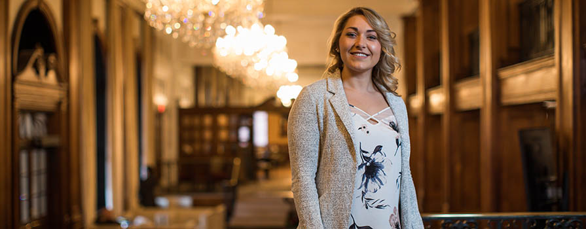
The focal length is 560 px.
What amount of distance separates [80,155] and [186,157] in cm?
733

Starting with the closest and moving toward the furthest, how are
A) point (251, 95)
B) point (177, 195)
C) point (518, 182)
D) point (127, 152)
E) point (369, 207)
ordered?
point (369, 207) < point (518, 182) < point (127, 152) < point (177, 195) < point (251, 95)

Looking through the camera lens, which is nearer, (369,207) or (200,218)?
(369,207)

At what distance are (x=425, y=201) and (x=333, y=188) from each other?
963cm

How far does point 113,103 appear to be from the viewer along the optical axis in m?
10.7

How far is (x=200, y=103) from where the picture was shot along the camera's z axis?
19.3 meters

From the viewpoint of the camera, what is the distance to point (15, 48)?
6.48 metres

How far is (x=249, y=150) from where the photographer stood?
53.0ft

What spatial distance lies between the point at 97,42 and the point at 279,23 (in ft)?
19.3

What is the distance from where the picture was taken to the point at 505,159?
6.65 m

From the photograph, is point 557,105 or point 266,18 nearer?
point 557,105

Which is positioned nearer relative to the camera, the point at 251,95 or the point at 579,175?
the point at 579,175

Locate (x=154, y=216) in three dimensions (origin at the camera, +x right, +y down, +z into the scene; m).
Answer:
(-2.37, 1.74, 9.54)

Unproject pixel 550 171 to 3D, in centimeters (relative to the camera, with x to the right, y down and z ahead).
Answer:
(225, 50, 487)

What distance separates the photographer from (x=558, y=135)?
4641 mm

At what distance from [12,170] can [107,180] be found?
4.52 metres

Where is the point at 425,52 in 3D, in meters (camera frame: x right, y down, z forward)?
(2.58, -1.22, 10.87)

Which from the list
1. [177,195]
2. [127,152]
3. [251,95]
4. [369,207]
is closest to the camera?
[369,207]

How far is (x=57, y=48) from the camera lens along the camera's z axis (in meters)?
7.82

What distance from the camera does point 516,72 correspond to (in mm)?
5941

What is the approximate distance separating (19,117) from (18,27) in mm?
1151

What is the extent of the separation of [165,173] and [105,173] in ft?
14.6

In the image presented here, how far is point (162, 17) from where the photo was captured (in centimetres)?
621
